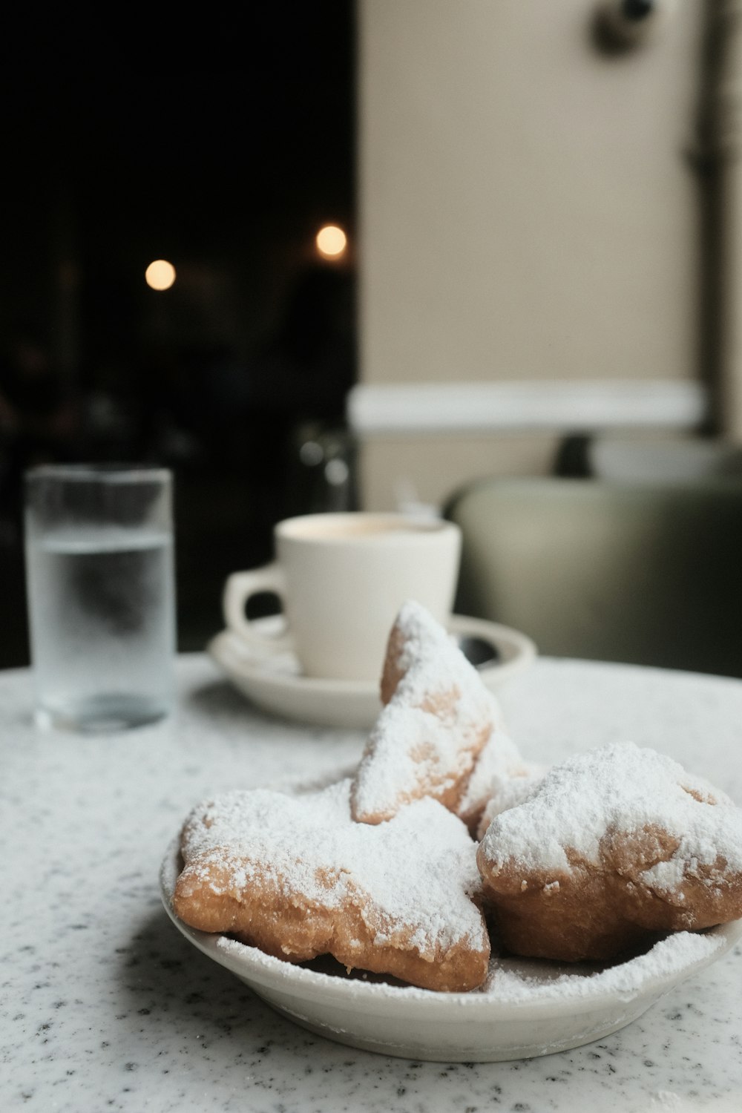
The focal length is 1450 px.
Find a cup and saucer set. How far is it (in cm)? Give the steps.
Location: (349, 616)
Endpoints: (209, 649), (454, 589)
Size in the image = √((454 - 209)² + (649 - 589)²) = 252 px
Real size ≈ 11.8 cm
Depth = focal length · real size / size in the image = 1450 · 11.8 / 252 = 67.9 cm
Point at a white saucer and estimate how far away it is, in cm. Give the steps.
Location: (343, 694)
Endpoints: (234, 683), (534, 657)
Size in the image = √((534 - 234)² + (683 - 657)²) = 301 px
Real size ≈ 13.9 cm
Depth = focal length · real size / size in the image = 1450 · 13.9 / 301 = 67.0 cm
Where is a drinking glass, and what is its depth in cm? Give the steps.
Location: (99, 593)
Endpoints: (93, 464), (106, 729)
Size in the image = √((106 - 93)² + (729 - 464)²) = 265 px
Real size ≈ 12.2 cm
Depth = focal length · real size / size in the image = 1450 · 12.2 / 265 = 66.8 cm
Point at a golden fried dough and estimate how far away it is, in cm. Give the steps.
Location: (338, 885)
Endpoints: (182, 847), (483, 921)
Size in the image = √((483 - 182)² + (921 - 847)²) = 310 px
Real size ≈ 9.3 cm
Depth = focal length · real size / size in the image = 1450 · 9.3 / 310 = 43.5 cm
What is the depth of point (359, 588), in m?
0.674
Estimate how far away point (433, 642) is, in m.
0.527
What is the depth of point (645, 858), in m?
0.429
